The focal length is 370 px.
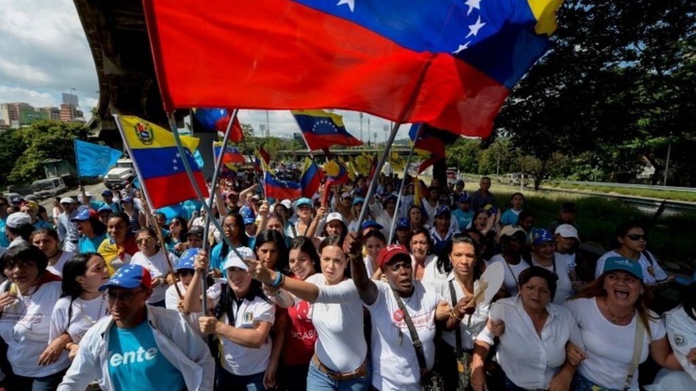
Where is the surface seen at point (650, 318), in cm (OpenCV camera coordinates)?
(194, 79, 241)

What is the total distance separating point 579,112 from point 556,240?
8.20 metres

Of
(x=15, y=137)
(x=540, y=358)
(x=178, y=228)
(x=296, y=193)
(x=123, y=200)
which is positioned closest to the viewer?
(x=540, y=358)

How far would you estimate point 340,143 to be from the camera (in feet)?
20.5

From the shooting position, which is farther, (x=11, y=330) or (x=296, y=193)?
(x=296, y=193)

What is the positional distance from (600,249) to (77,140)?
10.8 metres

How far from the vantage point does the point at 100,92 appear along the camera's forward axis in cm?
2284

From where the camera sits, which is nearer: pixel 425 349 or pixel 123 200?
pixel 425 349

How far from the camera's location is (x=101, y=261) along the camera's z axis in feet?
9.51

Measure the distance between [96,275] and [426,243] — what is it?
2.81m

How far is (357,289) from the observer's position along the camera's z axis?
2338 mm

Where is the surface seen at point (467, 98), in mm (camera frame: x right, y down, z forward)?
(751, -610, 2361)

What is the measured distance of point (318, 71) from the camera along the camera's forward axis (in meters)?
2.04

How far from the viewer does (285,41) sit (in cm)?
196

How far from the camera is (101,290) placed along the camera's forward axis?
227cm

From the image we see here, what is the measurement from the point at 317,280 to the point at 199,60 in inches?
67.1

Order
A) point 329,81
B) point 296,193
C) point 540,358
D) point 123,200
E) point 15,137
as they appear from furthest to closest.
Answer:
point 15,137 > point 123,200 > point 296,193 > point 540,358 > point 329,81

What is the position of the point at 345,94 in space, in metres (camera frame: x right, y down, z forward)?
(-0.01, -0.56, 2.07)

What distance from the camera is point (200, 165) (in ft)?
21.6

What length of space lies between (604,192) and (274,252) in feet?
110

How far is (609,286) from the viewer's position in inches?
96.6

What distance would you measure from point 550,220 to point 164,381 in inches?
478
